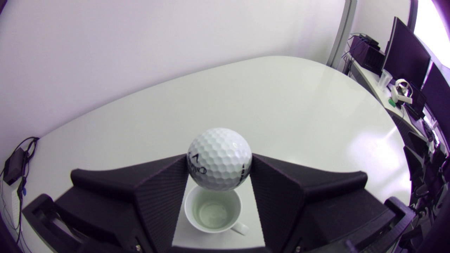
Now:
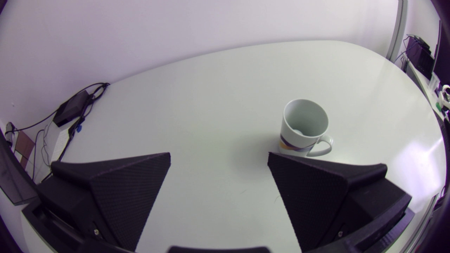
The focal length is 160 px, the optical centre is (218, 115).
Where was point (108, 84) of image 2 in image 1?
[38, 138]
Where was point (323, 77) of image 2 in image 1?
[246, 115]
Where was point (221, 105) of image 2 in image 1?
hidden
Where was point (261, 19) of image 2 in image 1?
[174, 50]
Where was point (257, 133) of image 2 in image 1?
hidden
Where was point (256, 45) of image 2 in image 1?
[171, 80]
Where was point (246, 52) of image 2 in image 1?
[159, 92]
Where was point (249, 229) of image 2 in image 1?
out of view
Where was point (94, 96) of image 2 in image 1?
[28, 153]
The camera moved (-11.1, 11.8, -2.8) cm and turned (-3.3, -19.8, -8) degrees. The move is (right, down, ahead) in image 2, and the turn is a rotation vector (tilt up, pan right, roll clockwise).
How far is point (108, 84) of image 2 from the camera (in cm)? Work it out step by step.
Same point in image 1: (38, 138)
Lens distortion: too large to triangulate
Depth ≈ 60.4 cm
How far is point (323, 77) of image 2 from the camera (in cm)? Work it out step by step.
Same point in image 1: (246, 115)
Lens distortion: too large to triangulate
Depth ≈ 42.5 cm
